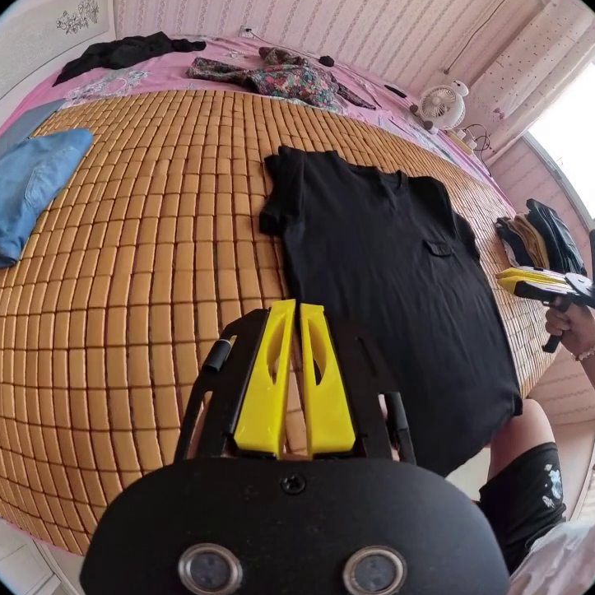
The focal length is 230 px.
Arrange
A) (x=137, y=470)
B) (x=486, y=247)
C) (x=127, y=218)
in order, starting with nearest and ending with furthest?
(x=137, y=470)
(x=127, y=218)
(x=486, y=247)

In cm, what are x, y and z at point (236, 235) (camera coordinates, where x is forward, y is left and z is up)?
(28.4, 7.8, 7.9)

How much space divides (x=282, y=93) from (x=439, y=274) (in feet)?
2.010

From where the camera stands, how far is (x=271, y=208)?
0.297 meters

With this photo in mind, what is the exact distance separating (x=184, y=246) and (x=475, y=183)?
1.146 meters

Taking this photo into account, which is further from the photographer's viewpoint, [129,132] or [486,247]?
[486,247]

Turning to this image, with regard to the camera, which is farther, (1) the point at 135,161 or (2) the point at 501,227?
(2) the point at 501,227

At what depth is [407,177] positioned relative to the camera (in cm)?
49.1

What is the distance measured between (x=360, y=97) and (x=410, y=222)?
0.739 meters

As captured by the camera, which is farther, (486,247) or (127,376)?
(486,247)

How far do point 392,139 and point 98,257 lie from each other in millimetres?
804

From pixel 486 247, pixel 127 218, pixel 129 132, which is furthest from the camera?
pixel 486 247

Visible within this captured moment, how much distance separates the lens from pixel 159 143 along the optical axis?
30.8 cm

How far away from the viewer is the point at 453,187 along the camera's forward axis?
0.621 m

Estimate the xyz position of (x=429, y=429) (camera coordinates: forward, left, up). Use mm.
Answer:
(256, -182, -183)

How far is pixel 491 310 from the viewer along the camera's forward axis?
0.406m

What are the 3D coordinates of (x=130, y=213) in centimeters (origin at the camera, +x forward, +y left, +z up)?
(24.8, 22.2, 11.1)

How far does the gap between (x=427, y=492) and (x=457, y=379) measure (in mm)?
355

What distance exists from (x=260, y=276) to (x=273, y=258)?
0.032 meters

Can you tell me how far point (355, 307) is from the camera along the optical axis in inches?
11.59

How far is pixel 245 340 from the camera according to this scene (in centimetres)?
9.4

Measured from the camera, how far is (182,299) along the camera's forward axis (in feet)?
0.754

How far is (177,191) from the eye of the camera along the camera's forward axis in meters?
0.280
